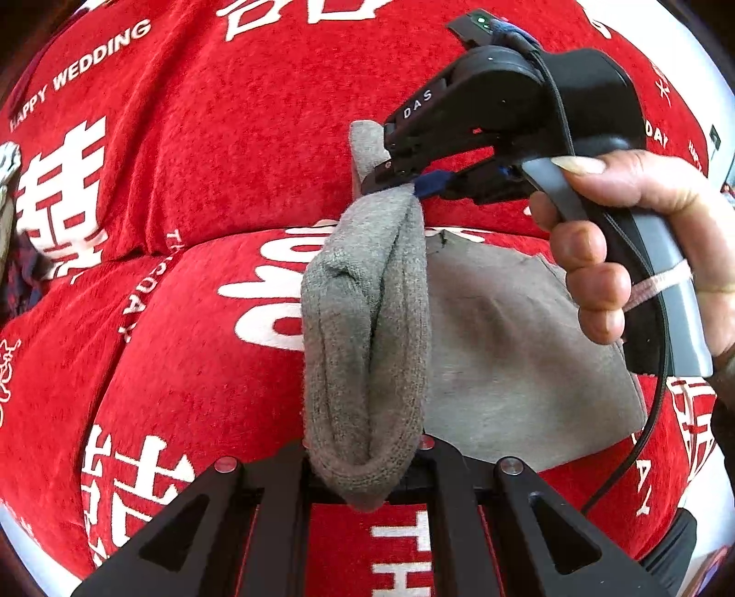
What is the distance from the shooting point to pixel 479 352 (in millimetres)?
224

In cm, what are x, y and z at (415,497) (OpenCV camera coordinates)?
(1.3, 5.3, 6.9)

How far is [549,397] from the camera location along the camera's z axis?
0.681 ft

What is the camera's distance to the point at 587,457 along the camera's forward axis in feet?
0.553

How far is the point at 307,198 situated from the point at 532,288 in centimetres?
30.4

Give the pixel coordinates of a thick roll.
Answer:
(367,348)

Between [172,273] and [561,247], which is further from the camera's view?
[172,273]

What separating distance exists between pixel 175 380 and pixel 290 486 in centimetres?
21.7

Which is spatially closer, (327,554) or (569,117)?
(569,117)

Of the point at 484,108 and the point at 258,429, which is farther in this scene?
the point at 258,429

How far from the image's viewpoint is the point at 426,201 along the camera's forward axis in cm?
35.5

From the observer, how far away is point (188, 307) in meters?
0.275

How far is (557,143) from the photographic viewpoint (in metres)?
0.079

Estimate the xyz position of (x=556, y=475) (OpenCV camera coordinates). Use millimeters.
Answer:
(148, 129, 162)

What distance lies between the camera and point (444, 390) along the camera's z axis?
0.674 ft

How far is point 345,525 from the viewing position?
0.148 m

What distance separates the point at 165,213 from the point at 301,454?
425 millimetres

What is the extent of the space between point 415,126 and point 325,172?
0.231 m
